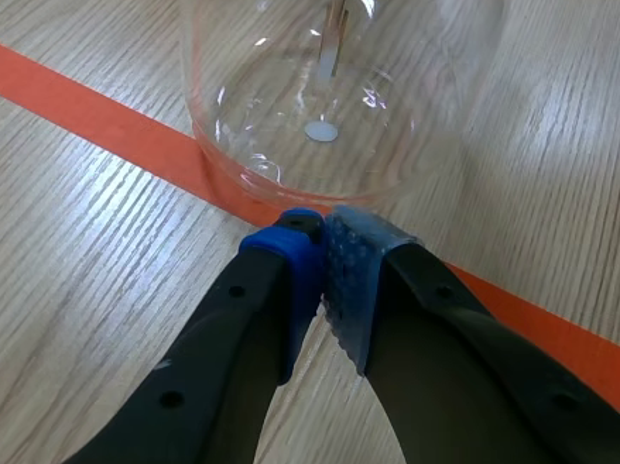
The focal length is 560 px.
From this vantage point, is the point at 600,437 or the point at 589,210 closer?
the point at 600,437

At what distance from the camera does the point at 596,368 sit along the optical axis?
0.177 metres

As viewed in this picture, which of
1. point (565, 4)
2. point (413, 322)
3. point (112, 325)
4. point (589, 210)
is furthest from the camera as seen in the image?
point (565, 4)

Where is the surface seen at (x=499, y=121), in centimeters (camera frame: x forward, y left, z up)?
(21.8, -7.3, 4.3)

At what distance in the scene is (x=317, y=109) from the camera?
0.210 metres

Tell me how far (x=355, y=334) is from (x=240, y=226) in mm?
82

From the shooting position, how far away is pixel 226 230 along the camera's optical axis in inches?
7.27

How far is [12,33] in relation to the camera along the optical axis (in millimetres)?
213

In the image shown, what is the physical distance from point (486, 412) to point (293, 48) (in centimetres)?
17.8

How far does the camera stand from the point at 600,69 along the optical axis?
238mm

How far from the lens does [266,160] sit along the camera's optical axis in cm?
19.9

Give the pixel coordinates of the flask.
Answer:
(346,30)

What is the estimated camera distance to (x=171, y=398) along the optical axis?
2.72 inches

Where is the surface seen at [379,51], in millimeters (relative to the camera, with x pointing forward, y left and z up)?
(229, -28, 75)

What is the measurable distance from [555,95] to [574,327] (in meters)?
0.099

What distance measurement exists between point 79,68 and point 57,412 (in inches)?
5.07

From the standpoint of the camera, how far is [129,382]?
0.522 feet

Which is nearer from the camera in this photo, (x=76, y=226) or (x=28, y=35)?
(x=76, y=226)
